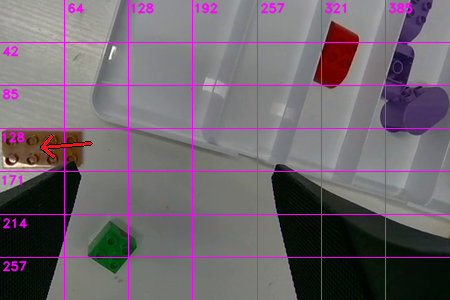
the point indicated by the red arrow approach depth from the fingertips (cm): 9.2
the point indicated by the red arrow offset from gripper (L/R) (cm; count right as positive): -12.0
